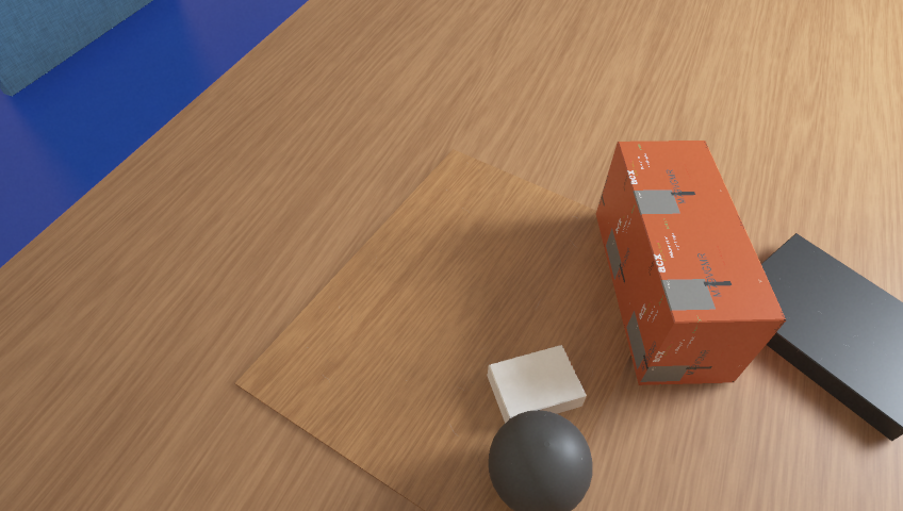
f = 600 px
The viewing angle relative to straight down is 38°.
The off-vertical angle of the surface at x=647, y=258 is 1°.
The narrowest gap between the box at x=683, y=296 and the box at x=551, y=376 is 49 millimetres.
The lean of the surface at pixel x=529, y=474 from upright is 54°.
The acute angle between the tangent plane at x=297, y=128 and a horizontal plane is 0°.
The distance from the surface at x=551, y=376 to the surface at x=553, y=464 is 94 millimetres.
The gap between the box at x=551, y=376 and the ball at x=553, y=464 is 9 millimetres.
